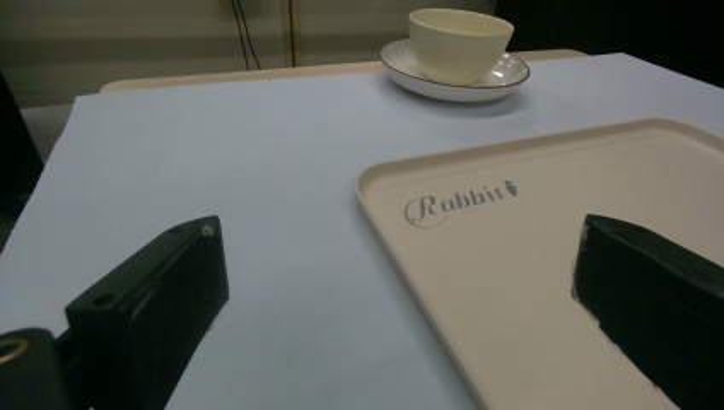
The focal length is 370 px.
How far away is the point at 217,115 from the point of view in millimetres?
364

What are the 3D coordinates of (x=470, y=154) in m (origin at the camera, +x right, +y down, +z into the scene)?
(0.094, -0.042, 0.314)

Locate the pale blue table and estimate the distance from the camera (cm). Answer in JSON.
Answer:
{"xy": [212, 171], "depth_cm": 29.1}

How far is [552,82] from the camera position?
49.2cm

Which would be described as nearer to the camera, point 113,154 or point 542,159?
point 113,154

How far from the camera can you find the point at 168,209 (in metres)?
0.253

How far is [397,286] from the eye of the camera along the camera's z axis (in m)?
0.214

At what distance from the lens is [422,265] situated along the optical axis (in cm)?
22.3

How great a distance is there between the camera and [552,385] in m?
0.171

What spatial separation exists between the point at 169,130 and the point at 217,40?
1.203m

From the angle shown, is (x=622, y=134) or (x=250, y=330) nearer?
(x=250, y=330)

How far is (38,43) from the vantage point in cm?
116.5

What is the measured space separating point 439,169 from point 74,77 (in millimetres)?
1465

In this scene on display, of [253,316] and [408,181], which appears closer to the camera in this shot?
[253,316]

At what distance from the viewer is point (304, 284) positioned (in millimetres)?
210

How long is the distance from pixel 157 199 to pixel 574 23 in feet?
4.232

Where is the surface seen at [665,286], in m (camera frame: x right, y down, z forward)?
(0.056, 0.015, 0.067)

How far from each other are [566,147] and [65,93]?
1557mm
